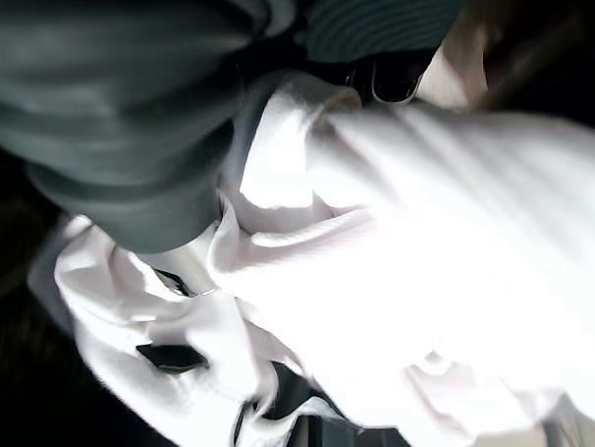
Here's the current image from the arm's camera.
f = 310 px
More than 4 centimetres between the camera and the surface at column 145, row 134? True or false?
true
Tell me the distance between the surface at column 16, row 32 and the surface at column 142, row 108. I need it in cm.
approx. 2.2 centimetres
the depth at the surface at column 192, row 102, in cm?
approx. 7.0 centimetres
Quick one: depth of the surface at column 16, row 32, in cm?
approx. 4.7 centimetres
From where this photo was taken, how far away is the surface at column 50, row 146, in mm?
approx. 68 millimetres
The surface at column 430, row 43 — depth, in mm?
approx. 137 millimetres
